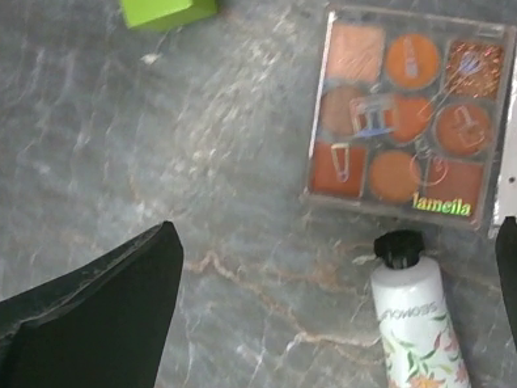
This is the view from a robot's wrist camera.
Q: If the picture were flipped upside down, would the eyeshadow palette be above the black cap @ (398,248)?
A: no
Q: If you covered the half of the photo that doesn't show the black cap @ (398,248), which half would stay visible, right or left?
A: right
